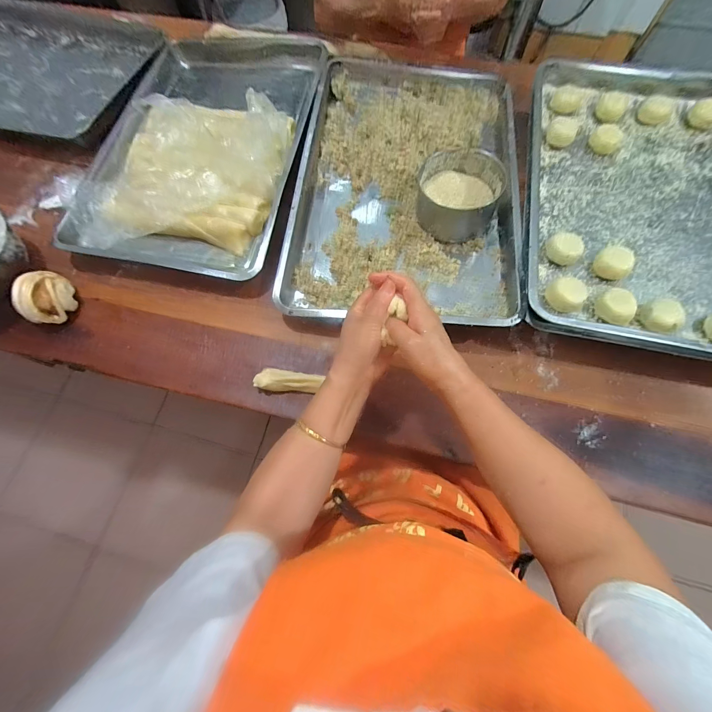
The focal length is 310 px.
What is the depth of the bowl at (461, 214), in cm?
55.1
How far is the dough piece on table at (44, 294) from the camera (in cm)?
53.8
